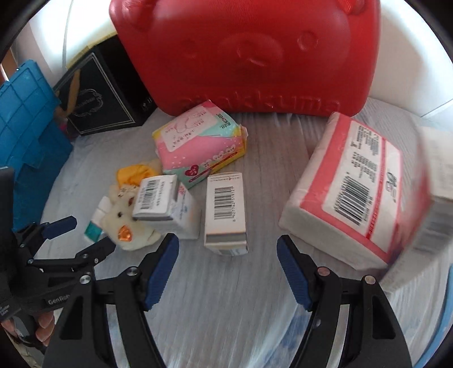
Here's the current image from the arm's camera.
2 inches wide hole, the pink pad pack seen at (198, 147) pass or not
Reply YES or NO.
NO.
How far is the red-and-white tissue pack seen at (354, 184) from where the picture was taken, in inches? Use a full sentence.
The z-distance from the camera to the red-and-white tissue pack seen at (354, 184) is 3.6 inches.
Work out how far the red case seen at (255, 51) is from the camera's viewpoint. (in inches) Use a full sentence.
The red case seen at (255, 51) has a depth from the camera of 4.4 inches.
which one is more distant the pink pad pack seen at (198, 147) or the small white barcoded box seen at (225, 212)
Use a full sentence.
Between the small white barcoded box seen at (225, 212) and the pink pad pack seen at (198, 147), the one that lies farther from the camera is the pink pad pack.
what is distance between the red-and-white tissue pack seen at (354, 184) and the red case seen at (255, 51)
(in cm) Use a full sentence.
The distance of the red-and-white tissue pack seen at (354, 184) from the red case seen at (255, 51) is about 13.1 centimetres.
